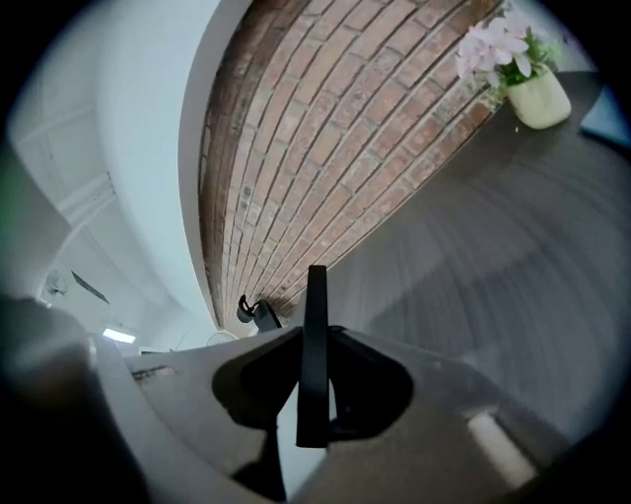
Measured in 3D, the distance from the spot at (216, 134) to the spot at (407, 272) is 27.6 inches.
Measured in 3D, the distance from the spot at (190, 344) to the spot at (427, 178) is 194.8 inches.
Measured in 3D, the distance from the spot at (301, 252) to the spot at (326, 217) is 8.3 inches.
Taking the spot at (326, 217) as the reference, the spot at (301, 252) is farther away by 5.7 inches.
